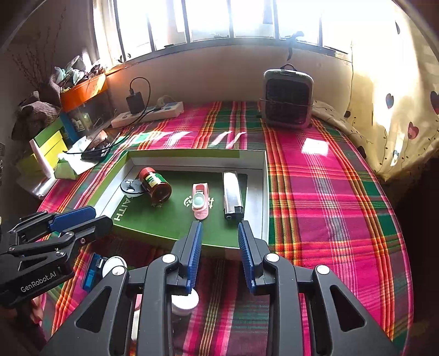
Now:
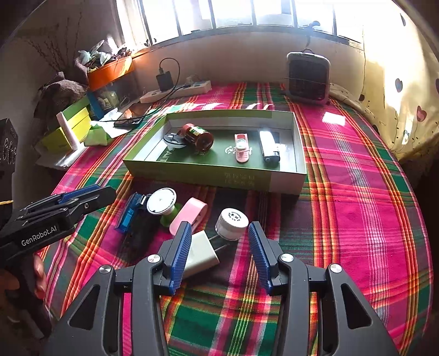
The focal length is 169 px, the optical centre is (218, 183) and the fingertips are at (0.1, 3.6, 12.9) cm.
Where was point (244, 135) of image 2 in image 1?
[204, 186]
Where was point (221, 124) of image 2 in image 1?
[184, 164]
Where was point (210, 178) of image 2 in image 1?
[164, 243]
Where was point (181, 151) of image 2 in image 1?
[139, 200]
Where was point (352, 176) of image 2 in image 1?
[329, 228]
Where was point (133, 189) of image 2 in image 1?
[93, 247]
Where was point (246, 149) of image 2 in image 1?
[204, 206]
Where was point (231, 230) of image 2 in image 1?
[180, 310]
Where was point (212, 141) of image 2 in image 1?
[170, 191]
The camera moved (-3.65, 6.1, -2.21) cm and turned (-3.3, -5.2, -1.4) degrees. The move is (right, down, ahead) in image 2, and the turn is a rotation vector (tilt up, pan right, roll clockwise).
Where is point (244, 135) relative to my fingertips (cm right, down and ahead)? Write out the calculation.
In image 1: (204, 186)
Lens distortion: small
With the camera's turn undone = (204, 186) rotated by (3.3, 5.2, 1.4) degrees = (219, 176)
Disparity in y = 176 − 135 = 41 px
Pixels from centre = 176 − 183 = -7 px
Depth = (focal length × move down − pixels from centre × move ahead) / disparity = (169 × 6.1 − (-7) × (-2.21)) / 41 = (1030.9 − 15.47) / 41 = 1015.43 / 41 = 24.8 cm
Right of the camera ≈ 3.9 cm
Down from the camera ≈ -7.3 cm
From the fingertips = (right, down, depth) − fingertips = (3.9, -7.3, 24.8) − (0.1, 3.6, 12.9) = (3.8, -10.9, 11.9) cm
Would the fingertips close on that exact spot? no
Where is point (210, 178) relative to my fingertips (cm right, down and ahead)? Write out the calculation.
In image 1: (164, 243)
Lens distortion: too large to triangulate
Depth ≈ 19.9 cm
Right of the camera = (x − centre x) × depth / focal length = (210 − 218) × 19.9 / 169 = -0.9 cm
Down from the camera = (y − centre y) × depth / focal length = (178 − 183) × 19.9 / 169 = -0.6 cm
From the fingertips = (right, down, depth) − fingertips = (-0.9, -0.6, 19.9) − (0.1, 3.6, 12.9) = (-1.0, -4.2, 7.0) cm
Would the fingertips close on that exact spot? no
